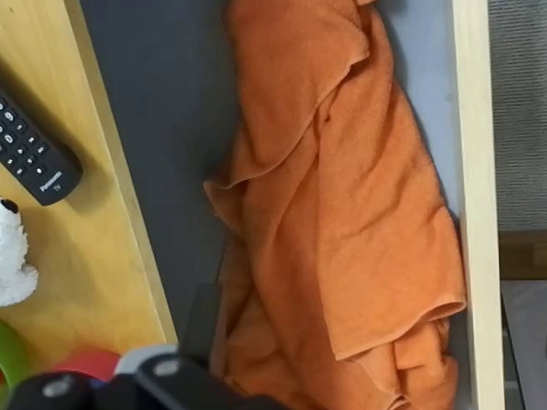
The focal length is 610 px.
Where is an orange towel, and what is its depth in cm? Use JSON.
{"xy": [342, 267], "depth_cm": 66.6}
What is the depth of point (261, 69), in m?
0.626
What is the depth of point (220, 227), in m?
0.766
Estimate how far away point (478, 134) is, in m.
0.449
